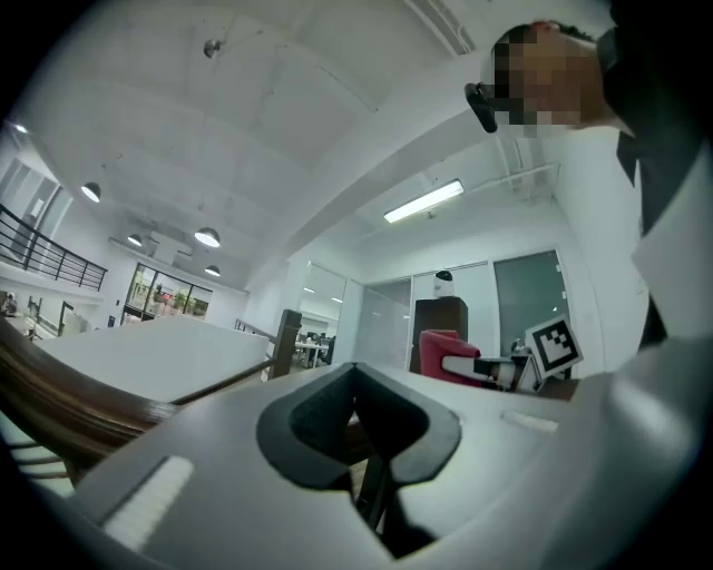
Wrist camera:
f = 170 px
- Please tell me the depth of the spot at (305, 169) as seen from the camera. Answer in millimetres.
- Depth: 2195 millimetres.
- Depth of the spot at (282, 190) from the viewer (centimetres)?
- Depth: 256.3 centimetres.
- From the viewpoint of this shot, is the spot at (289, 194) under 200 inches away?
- Yes.
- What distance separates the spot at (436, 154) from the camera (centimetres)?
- Depth: 68.0 centimetres.
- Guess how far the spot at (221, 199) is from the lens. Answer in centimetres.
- That's 262.9 centimetres.
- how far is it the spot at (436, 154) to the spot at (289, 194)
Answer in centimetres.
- roughly 264.3 centimetres
